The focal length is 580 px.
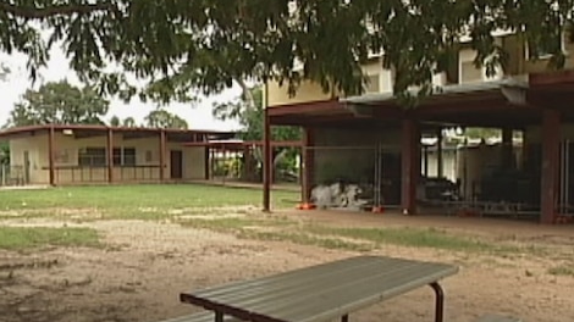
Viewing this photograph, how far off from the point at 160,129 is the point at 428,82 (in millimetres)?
28354

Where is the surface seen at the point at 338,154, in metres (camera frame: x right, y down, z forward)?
(1.53, -0.18, 18.23)

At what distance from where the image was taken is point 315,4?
4.43 m

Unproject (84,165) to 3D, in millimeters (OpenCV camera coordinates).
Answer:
(-11120, 207, 30877)

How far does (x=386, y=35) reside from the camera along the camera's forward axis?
4.53 metres

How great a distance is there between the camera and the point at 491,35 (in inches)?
175

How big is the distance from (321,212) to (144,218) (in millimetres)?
4703

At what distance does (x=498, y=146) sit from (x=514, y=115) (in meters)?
3.82

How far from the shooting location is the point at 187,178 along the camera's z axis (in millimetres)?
34720

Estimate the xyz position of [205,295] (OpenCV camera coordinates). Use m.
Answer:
(-0.40, 0.67, 2.83)

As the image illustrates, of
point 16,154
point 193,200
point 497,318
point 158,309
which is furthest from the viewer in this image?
point 16,154

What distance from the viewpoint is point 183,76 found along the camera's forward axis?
6.20 m

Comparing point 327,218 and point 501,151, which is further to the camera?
point 501,151

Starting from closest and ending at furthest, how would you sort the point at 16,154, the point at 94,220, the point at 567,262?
the point at 567,262 → the point at 94,220 → the point at 16,154

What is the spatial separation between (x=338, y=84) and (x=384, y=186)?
13.6 meters

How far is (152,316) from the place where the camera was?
468 centimetres

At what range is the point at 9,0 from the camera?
5220mm

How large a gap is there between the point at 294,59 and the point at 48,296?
319 centimetres

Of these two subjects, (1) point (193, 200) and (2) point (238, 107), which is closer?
(1) point (193, 200)

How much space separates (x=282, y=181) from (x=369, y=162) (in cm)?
1339

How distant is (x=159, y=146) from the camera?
110 ft

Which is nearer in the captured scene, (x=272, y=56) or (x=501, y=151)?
(x=272, y=56)

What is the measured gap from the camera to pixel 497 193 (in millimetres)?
16689
